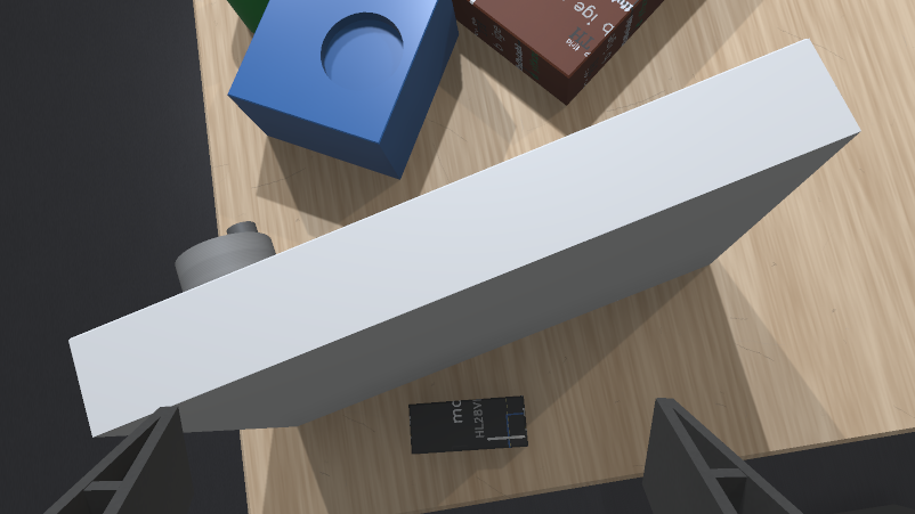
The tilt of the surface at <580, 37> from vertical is 90 degrees.
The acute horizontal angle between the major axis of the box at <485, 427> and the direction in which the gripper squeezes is 3 degrees.
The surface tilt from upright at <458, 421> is 90 degrees.
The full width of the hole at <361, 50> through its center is 38 mm.
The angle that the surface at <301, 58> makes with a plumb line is 90 degrees.
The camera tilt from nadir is 14 degrees.
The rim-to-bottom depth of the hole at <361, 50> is 6 mm.
